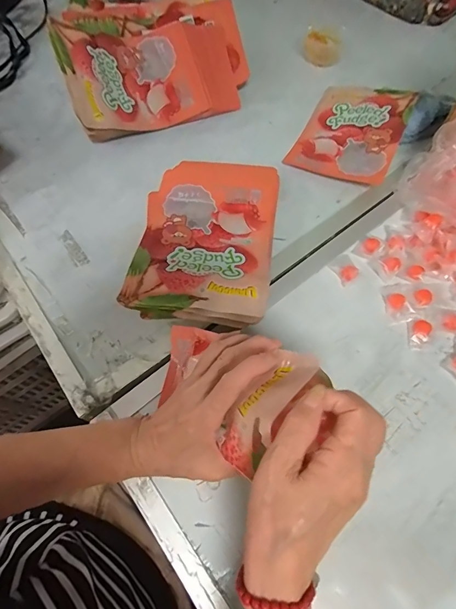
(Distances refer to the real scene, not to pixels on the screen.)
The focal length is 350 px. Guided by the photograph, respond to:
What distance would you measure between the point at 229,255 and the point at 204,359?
0.627 ft

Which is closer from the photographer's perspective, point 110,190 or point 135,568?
point 135,568

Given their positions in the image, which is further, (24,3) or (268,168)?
(24,3)

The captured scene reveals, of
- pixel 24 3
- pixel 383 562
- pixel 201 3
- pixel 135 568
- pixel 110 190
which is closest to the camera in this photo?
pixel 383 562

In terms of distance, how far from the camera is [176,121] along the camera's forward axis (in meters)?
0.616

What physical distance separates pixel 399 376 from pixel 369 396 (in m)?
0.045

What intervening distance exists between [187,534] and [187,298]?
0.800 ft

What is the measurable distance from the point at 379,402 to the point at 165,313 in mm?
269

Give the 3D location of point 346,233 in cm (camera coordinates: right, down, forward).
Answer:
(17.1, -10.3, 50.8)

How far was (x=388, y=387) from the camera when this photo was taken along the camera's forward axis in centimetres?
41.1

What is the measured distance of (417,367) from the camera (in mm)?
420

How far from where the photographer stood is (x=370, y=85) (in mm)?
652

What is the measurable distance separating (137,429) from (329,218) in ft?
1.300

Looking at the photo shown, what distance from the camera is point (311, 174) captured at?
0.561m

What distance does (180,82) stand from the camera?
2.000ft

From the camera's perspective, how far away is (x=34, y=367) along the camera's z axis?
845 mm

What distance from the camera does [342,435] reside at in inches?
8.32

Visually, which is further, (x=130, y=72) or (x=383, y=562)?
(x=130, y=72)

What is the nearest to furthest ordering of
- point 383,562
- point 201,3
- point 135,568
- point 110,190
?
point 383,562
point 135,568
point 110,190
point 201,3

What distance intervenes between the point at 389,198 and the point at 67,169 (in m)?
0.530

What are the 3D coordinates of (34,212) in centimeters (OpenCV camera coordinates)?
(-30.7, -14.6, 55.6)

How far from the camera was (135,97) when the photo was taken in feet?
1.964

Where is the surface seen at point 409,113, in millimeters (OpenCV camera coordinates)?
(292, -306, 563)
